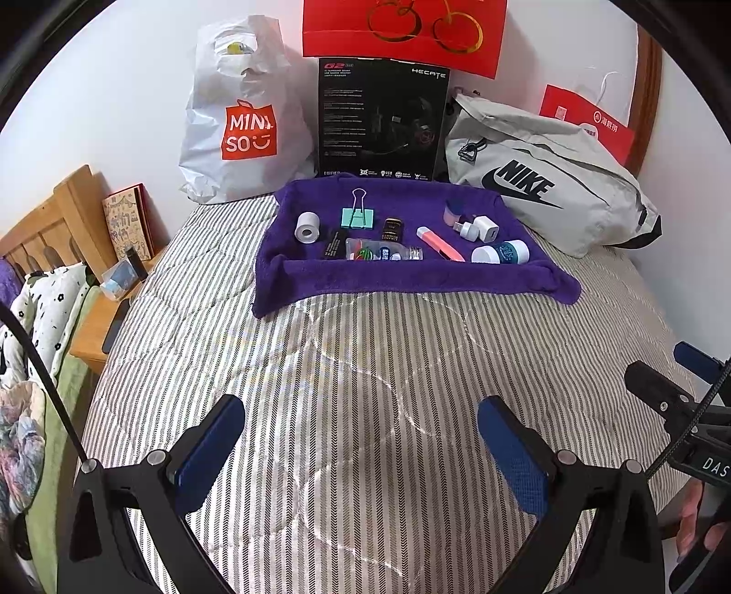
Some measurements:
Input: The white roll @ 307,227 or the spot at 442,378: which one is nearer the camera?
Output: The spot at 442,378.
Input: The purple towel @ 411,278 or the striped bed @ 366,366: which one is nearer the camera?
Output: The striped bed.
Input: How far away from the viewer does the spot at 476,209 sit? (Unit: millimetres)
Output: 402 mm.
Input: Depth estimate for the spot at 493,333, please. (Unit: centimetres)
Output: 26.2 cm.
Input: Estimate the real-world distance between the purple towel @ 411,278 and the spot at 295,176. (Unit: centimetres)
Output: 29.8 cm.
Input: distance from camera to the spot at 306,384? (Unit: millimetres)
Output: 224 mm.
